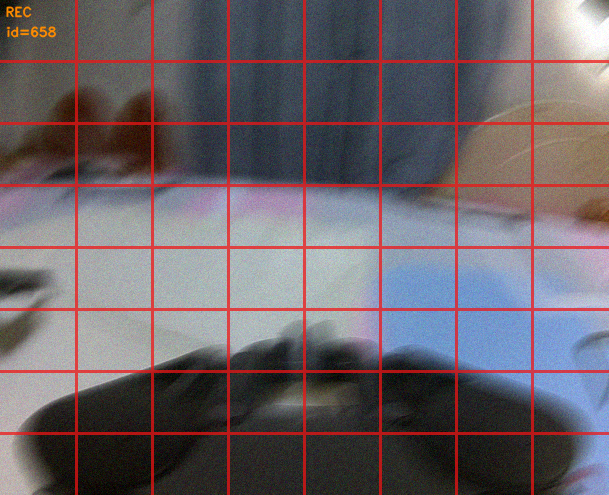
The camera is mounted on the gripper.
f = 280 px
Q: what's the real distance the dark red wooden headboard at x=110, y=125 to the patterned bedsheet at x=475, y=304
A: 64.9 inches
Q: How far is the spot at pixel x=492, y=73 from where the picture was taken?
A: 28.3 inches
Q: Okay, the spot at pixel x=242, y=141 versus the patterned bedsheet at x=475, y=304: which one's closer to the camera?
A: the patterned bedsheet at x=475, y=304
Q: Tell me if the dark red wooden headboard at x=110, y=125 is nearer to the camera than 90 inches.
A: yep
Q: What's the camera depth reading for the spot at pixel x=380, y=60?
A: 32.7 inches
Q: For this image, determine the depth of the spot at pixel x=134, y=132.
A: 43.6 inches
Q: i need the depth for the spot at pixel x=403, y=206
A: 13.2 inches
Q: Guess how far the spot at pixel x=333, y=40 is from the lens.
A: 33.3 inches
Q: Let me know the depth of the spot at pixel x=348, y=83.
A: 36.7 inches
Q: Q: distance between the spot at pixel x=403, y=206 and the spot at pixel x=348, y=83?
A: 34.6 inches
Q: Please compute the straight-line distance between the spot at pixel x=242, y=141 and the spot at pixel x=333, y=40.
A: 22.7 inches
